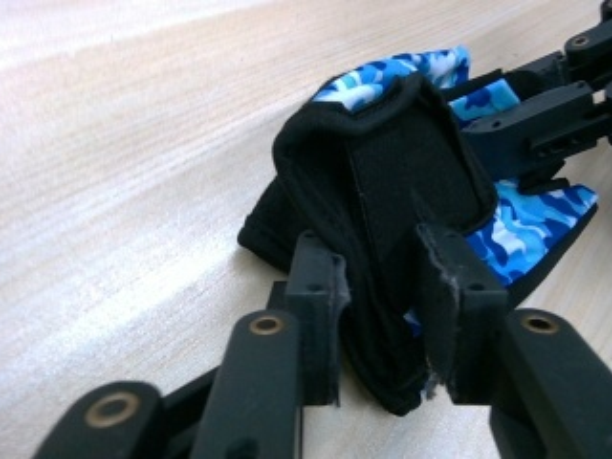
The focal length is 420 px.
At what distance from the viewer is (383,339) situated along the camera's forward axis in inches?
3.58

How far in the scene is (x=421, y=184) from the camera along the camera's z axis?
0.102 metres

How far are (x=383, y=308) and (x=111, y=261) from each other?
66 mm

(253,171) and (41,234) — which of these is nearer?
(41,234)

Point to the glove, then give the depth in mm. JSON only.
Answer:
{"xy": [389, 161], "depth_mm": 94}

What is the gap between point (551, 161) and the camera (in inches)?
5.06

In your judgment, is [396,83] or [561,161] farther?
[561,161]

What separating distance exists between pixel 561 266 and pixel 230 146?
0.125 m

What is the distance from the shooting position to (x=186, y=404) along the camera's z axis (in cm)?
6.5

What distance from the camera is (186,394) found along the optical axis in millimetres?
65

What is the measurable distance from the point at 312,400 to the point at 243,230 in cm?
4.8

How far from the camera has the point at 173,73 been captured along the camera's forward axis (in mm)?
137

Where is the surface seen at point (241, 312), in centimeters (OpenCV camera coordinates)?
(-1.6, 2.1, 10.7)

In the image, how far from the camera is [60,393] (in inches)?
3.51

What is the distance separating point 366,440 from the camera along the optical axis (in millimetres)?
100

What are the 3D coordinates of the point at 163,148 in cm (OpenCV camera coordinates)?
(-4.1, -2.3, 12.3)
